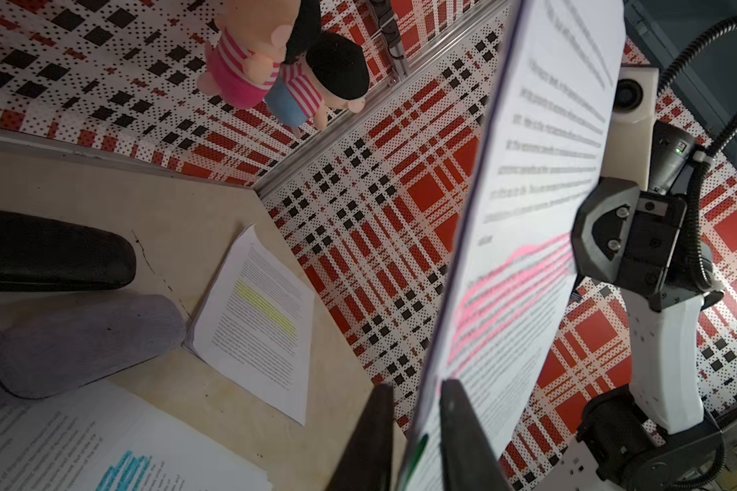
Horizontally speaking, is the grey case at column 87, row 345 right of the tool tip? Answer yes or no.
no

How far must the jaws travel forward to reach the level of the grey case at column 87, row 345, in cm?
14.3 cm

What about the black case at column 30, row 248, within 52 cm of the jaw tips? Answer yes or no.
yes

